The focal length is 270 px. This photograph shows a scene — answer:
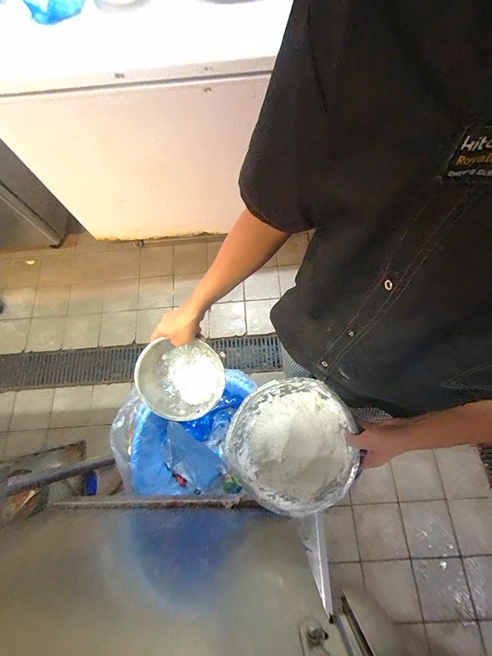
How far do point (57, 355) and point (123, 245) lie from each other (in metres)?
0.769

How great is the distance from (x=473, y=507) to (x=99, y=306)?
7.087 feet

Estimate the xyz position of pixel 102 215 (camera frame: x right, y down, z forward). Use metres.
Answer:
(-0.777, -0.607, 1.467)

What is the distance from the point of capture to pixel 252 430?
644 millimetres

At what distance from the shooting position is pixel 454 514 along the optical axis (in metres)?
1.245

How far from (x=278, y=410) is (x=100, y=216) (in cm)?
144.7

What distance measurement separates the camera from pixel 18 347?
1.579m

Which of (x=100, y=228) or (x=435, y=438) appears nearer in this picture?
(x=435, y=438)

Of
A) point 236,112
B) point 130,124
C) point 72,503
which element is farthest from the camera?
point 236,112

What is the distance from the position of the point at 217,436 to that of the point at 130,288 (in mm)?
1065

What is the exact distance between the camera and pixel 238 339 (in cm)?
150.5

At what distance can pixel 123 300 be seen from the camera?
1.599m

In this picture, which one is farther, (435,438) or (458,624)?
(458,624)

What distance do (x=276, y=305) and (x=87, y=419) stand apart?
125.1 cm

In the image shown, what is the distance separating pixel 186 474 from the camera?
101.1 centimetres

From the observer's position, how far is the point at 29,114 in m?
0.923

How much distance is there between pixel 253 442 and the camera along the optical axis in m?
0.637

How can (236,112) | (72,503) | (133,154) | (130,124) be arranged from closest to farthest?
(72,503)
(130,124)
(133,154)
(236,112)

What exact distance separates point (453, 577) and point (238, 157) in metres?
2.194

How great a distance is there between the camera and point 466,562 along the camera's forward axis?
3.840 feet

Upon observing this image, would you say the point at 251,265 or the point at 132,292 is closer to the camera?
the point at 251,265

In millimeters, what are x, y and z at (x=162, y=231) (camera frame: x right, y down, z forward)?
(-492, -569, 1601)

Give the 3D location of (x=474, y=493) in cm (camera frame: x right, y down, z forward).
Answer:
(107.5, 77.8, 127.8)
